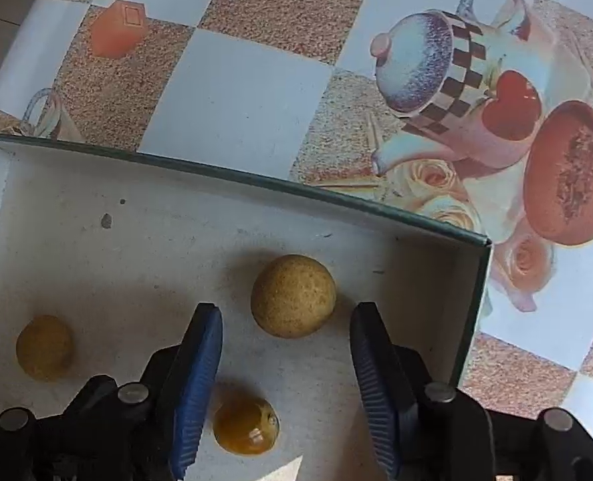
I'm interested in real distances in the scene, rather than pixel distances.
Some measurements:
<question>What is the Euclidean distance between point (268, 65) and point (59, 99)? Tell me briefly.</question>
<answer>Roughly 0.10m in a straight line.</answer>
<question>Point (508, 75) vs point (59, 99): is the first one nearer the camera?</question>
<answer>Yes</answer>
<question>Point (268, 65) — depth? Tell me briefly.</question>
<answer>About 0.14m from the camera.</answer>
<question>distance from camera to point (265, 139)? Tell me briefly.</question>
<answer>Roughly 0.14m from the viewpoint.</answer>
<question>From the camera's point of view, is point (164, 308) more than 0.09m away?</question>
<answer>Yes</answer>
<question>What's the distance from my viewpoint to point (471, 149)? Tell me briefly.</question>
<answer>Close to 0.13m.</answer>
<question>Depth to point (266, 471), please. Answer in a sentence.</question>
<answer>Its depth is about 0.14m.</answer>
